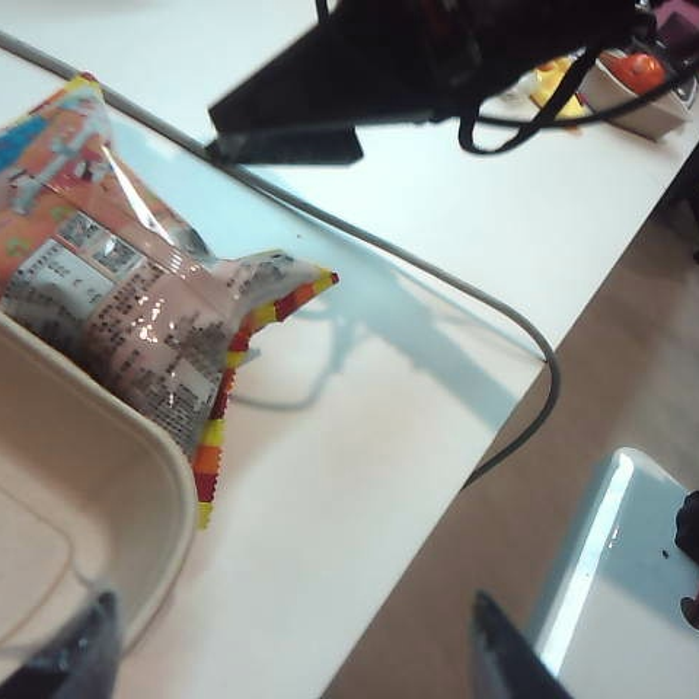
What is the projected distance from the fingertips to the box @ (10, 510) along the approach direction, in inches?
About 4.8 in along the axis.
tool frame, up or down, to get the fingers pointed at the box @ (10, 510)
Move the gripper down.
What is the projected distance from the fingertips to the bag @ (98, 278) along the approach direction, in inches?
About 6.3 in along the axis.
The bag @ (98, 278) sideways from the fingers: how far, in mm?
From here, 86 mm to the left.
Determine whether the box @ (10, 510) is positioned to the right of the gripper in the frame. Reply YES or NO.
NO
